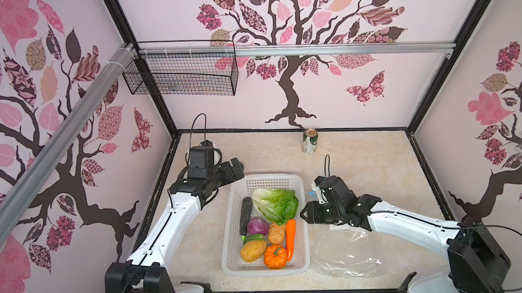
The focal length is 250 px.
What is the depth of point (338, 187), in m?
0.666
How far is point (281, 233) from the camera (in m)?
0.859
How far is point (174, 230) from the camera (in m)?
0.485
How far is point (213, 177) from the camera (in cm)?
69.0
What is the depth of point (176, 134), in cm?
125.0
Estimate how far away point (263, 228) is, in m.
0.858
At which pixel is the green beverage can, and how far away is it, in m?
(309, 140), 1.068 m
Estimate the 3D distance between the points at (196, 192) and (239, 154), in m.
0.580
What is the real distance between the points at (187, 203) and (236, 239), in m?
0.381
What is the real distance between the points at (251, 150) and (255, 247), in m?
0.479
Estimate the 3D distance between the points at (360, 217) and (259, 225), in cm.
37.9
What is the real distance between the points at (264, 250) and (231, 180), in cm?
26.5
